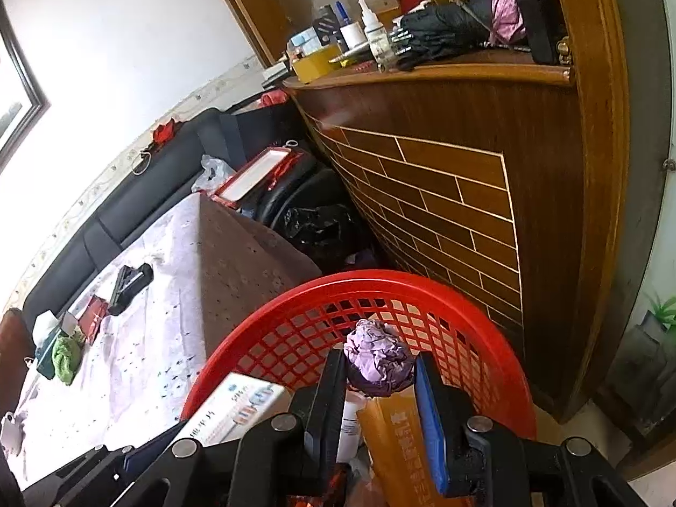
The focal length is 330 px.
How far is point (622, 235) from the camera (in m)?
0.276
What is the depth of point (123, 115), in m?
1.186
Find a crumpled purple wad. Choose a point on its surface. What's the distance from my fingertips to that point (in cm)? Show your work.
Where the fingertips would meet: pixel (379, 365), depth ≈ 12.9 cm
Crumpled purple wad: pixel (378, 359), depth ≈ 11.0 cm
Forward = object depth - fingertip depth = 11.0 - 12.9 = -1.9 cm
Right of the fingertips ≈ -0.1 cm
Down from the fingertips ≈ -0.8 cm
Straight-line distance = √(forward² + right² + down²) = √((-1.9)² + (-0.1)² + (-0.8)²) = 2.1 cm
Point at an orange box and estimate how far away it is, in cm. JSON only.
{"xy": [415, 468], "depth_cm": 16.2}
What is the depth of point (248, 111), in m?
1.074
